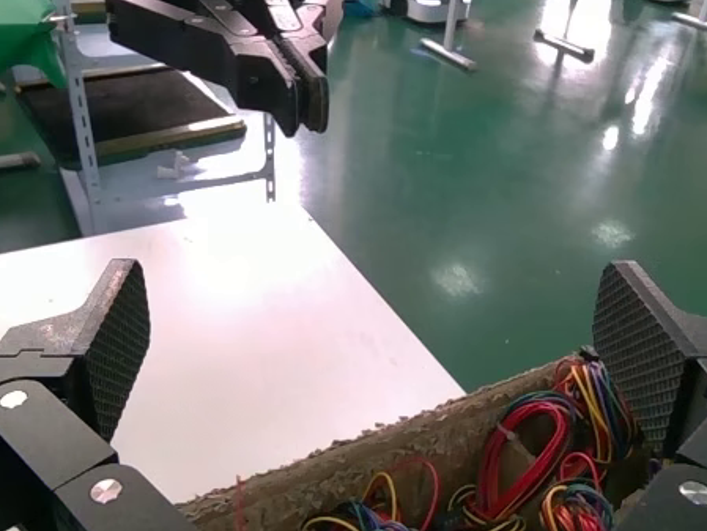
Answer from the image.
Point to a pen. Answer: I can't answer that: there isn't a pen in the photo.
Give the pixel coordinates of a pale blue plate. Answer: There isn't a pale blue plate in this view.
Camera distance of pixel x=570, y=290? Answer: Pixel x=570, y=290 sits about 217.4 cm away.
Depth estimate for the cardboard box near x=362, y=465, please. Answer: Its depth is about 41.6 cm.
